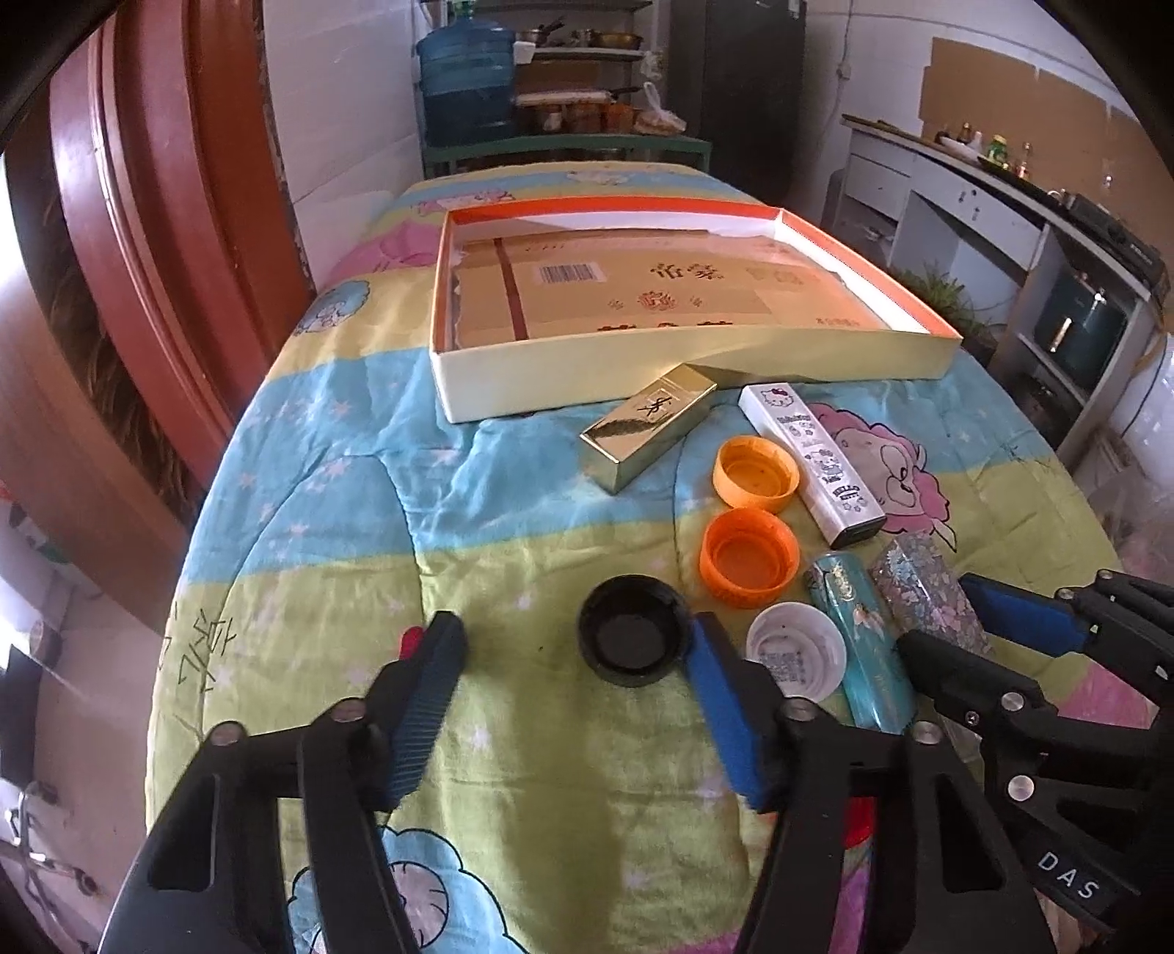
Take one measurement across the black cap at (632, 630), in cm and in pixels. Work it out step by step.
True size: about 3.0 cm
Endpoints: (621, 686), (643, 576)
Size in the image = sqrt((643 - 621)^2 + (686 - 576)^2) = 112 px
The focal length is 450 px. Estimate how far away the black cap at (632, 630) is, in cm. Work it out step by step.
Distance = focal length * true size / size in the image = 450 * 3.0 / 112 = 12.1 cm
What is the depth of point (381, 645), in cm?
11.9
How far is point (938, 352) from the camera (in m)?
0.197
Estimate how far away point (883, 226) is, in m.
1.099
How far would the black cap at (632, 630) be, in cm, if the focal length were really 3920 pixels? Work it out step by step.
Distance = focal length * true size / size in the image = 3920 * 3.0 / 112 = 105.0 cm
